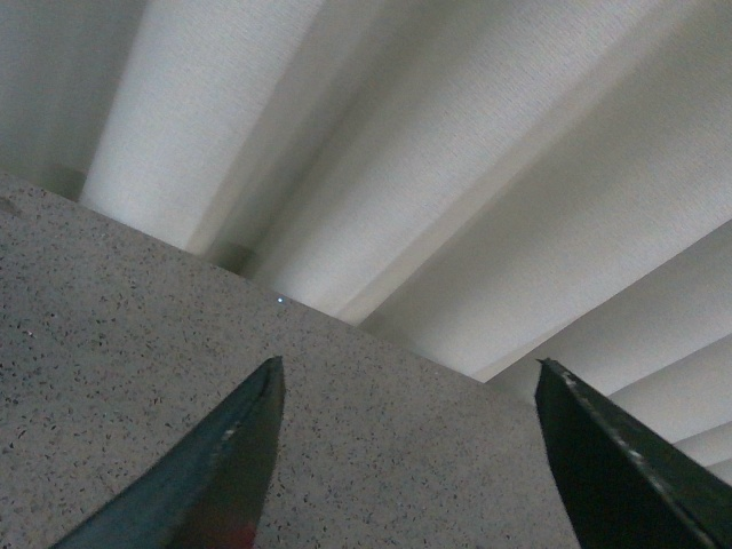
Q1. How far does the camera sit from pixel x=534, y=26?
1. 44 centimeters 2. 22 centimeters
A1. 2

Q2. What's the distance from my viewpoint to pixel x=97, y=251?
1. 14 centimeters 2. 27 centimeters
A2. 2

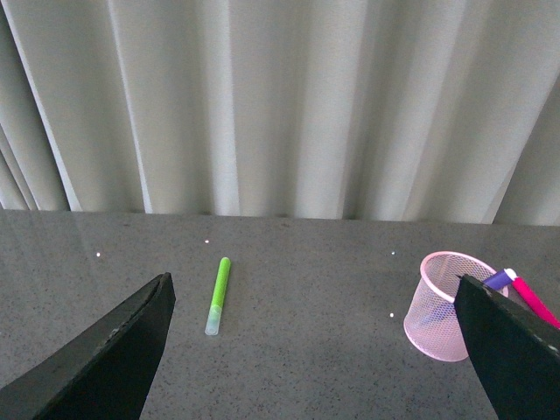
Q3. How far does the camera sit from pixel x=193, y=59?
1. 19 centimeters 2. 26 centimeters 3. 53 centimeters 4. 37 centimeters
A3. 3

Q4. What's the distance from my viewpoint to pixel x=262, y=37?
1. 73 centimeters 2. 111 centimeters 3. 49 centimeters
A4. 3

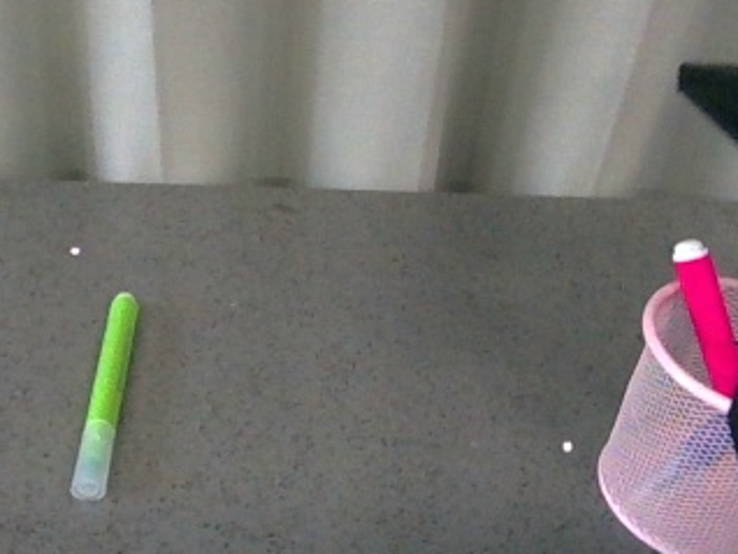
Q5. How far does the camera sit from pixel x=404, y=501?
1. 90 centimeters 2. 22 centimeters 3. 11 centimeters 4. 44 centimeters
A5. 4

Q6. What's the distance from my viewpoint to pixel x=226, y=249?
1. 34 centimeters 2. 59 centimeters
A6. 2

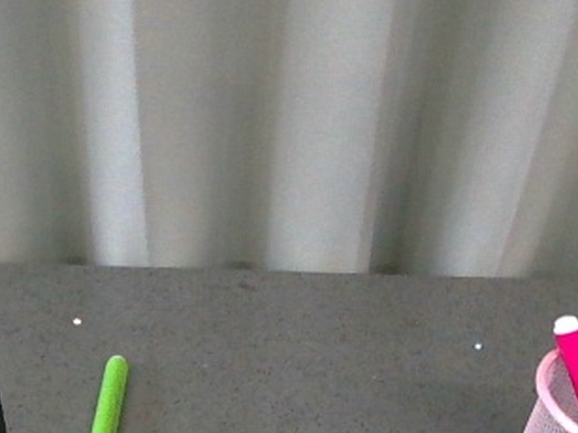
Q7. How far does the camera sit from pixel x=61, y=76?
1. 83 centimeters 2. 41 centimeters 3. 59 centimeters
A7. 3

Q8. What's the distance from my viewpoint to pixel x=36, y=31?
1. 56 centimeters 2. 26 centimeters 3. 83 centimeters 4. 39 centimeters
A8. 1

